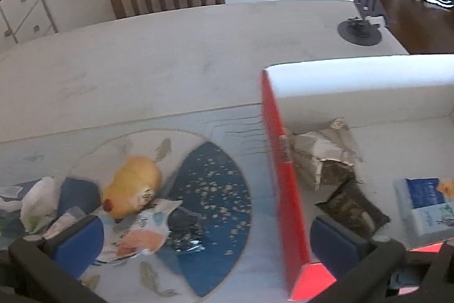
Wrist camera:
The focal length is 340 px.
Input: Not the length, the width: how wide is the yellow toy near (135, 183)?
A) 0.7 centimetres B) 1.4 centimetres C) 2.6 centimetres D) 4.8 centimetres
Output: D)
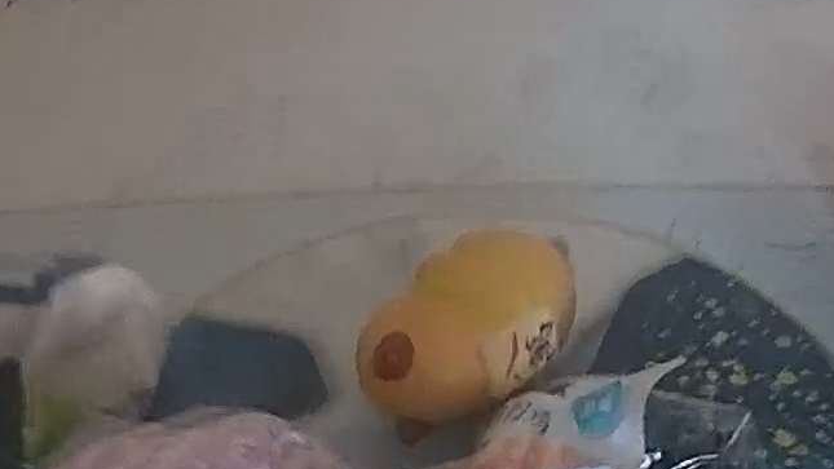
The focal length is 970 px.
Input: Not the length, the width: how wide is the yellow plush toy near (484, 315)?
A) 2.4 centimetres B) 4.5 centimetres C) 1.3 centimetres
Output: B)
